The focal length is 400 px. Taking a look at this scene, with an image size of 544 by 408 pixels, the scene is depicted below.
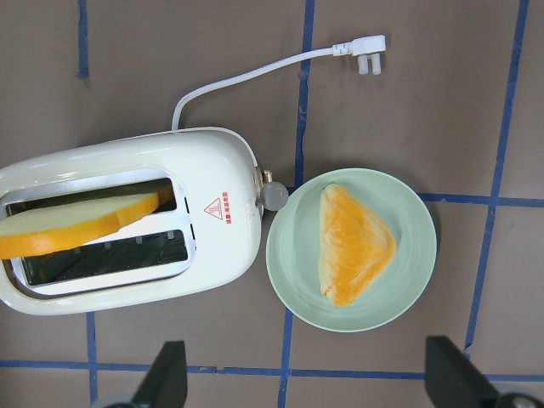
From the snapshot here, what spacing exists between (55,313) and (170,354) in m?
0.236

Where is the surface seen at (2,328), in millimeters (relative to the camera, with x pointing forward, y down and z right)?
(488, 155, -337)

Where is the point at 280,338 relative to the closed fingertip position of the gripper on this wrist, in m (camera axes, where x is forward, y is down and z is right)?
(0.343, 0.114, -0.004)

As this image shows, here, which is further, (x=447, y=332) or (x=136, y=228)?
(x=447, y=332)

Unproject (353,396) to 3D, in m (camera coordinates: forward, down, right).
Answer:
(0.523, 0.255, 0.105)

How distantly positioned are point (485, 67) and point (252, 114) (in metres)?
0.267

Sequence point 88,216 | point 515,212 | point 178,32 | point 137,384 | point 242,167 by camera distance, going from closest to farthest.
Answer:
point 88,216 → point 242,167 → point 178,32 → point 515,212 → point 137,384

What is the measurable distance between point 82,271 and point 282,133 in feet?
0.818

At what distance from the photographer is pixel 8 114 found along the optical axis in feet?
1.432

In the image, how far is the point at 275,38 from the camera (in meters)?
0.430

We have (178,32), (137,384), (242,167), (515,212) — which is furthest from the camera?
(137,384)

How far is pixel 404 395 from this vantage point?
52.5cm

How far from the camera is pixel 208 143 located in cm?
29.9

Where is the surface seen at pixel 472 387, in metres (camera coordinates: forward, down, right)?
(0.112, 0.052, 0.056)

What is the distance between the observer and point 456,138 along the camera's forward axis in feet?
1.503

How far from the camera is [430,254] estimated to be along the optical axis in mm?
464

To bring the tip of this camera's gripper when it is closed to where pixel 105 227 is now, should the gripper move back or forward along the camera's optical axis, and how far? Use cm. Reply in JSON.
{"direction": "forward", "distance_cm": 9.1}

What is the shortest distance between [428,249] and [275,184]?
0.776 ft

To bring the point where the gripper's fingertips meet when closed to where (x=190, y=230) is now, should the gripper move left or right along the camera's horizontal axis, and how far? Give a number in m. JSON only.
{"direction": "left", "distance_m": 0.077}

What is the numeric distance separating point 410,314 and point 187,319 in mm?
282

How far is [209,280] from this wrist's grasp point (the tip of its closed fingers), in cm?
17.2

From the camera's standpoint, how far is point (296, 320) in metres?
0.499

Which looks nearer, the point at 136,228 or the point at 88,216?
the point at 88,216

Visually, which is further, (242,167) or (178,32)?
(178,32)

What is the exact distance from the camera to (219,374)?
1.674 feet

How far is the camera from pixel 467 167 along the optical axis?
465 mm

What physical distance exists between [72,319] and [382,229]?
39.0 cm
